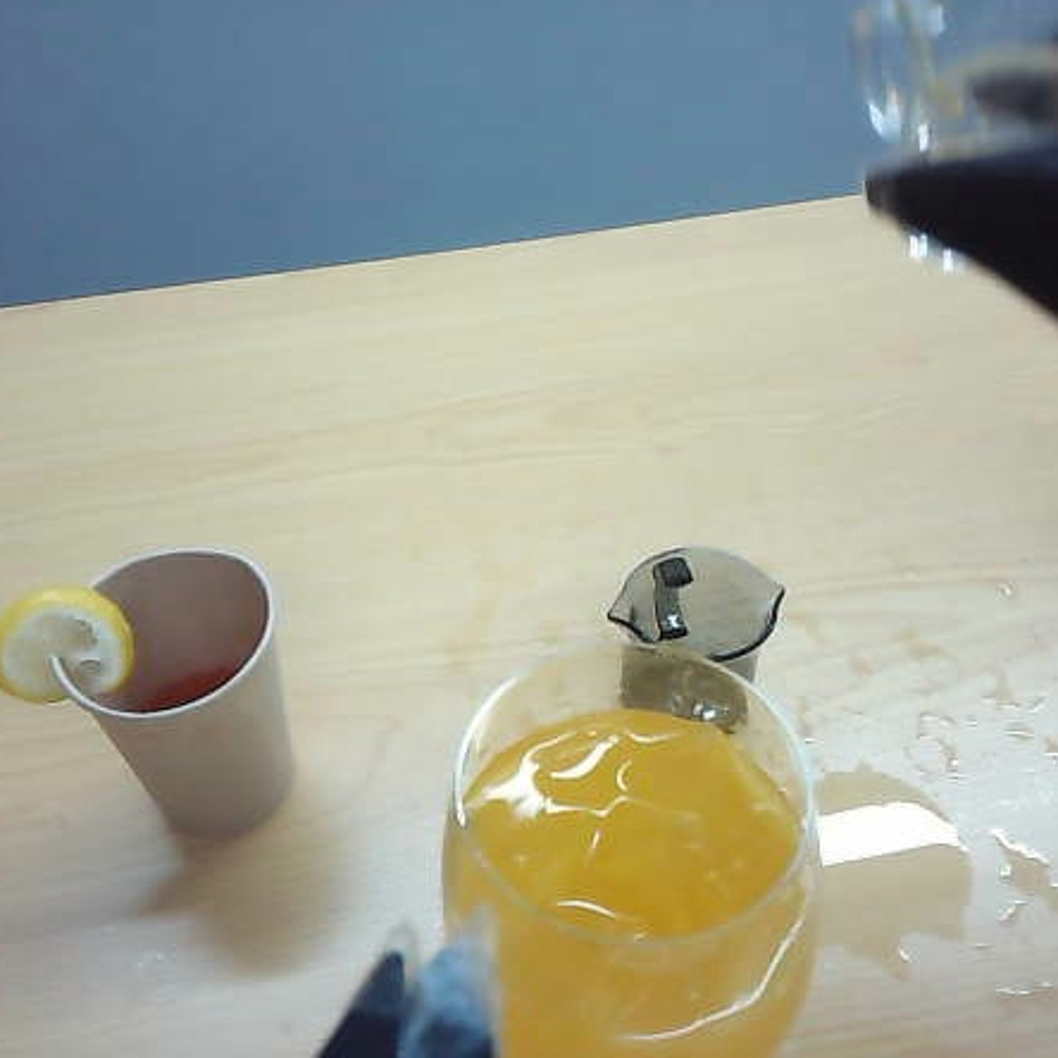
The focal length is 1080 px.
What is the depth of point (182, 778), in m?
0.38
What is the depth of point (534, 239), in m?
0.74
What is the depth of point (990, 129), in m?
0.25
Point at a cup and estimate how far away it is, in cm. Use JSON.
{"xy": [196, 718], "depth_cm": 35.1}
